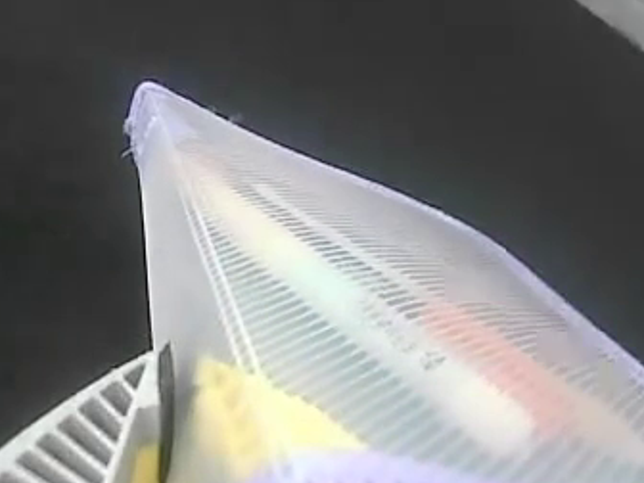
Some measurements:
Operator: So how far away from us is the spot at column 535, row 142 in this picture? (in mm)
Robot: 370 mm.
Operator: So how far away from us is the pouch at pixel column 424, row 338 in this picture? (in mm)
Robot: 180 mm.
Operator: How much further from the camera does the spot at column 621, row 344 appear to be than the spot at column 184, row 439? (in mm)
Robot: 223 mm.
